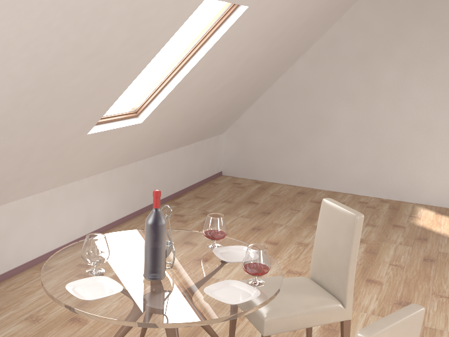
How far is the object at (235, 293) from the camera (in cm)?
267.4
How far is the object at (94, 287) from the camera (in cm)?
264.3
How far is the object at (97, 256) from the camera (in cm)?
284.9
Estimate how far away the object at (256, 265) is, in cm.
281.3
